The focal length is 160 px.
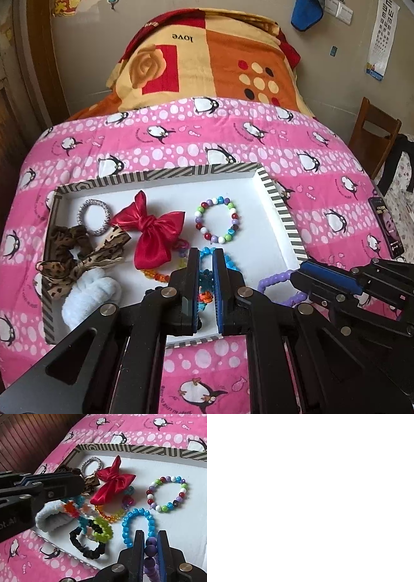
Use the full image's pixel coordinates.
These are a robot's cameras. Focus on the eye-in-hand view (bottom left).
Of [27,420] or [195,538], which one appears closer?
[195,538]

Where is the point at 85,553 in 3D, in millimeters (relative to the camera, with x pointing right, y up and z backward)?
(-29, -80, -233)

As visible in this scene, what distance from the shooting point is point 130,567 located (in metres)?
0.075

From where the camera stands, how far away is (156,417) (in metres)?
0.370

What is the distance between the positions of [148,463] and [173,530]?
147 millimetres

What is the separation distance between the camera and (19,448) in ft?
1.706

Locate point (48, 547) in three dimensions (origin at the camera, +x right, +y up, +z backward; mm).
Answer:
(-106, -90, -286)

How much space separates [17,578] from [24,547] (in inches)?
2.73

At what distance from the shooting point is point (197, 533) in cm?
19.4

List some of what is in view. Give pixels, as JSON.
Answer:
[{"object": "blue bead bracelet", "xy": [137, 526]}]

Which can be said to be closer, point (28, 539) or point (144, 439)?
point (28, 539)

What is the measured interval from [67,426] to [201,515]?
634mm

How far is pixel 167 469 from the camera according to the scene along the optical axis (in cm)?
27.8

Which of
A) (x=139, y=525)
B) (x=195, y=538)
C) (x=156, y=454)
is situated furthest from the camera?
(x=156, y=454)

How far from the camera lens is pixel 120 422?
1.397ft

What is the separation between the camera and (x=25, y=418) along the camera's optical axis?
0.498 meters

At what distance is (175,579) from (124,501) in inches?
8.33

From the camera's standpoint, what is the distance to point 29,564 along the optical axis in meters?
0.281
